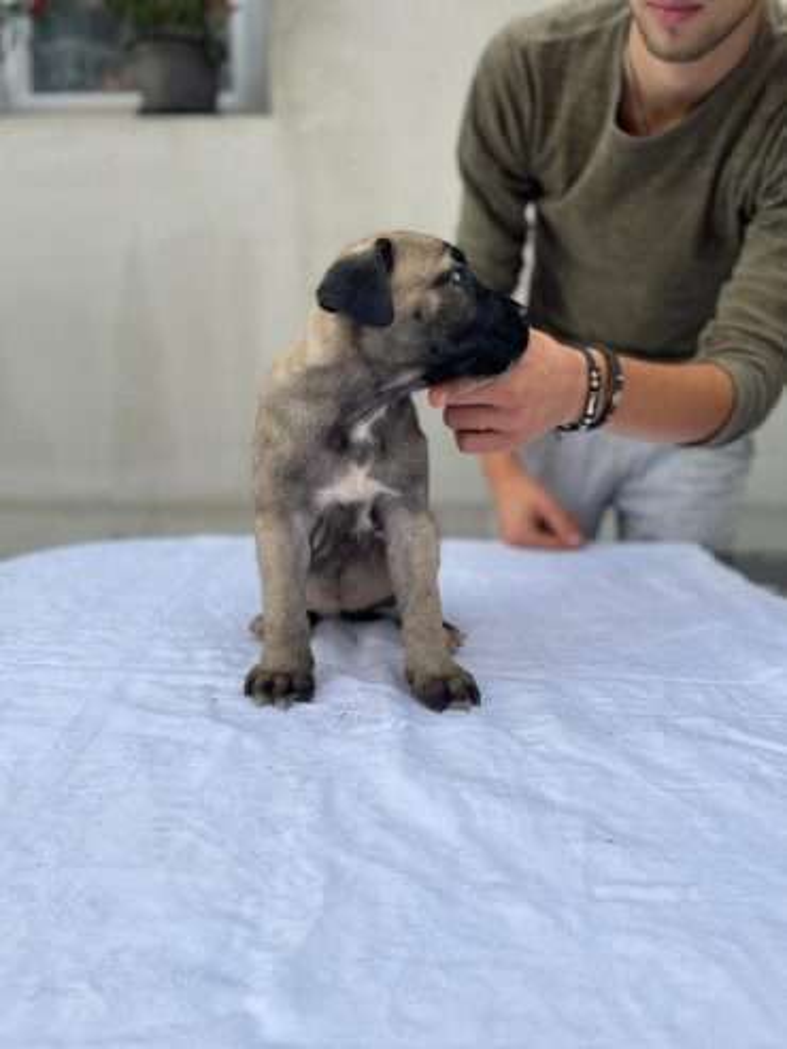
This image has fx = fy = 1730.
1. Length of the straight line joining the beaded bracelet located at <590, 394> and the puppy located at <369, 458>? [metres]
0.21 m
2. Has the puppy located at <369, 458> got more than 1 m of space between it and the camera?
Yes
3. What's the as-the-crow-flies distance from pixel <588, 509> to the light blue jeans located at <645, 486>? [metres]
0.08 m
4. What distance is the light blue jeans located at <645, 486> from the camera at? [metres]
2.13 m
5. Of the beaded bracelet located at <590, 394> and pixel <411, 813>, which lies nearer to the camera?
Pixel <411, 813>
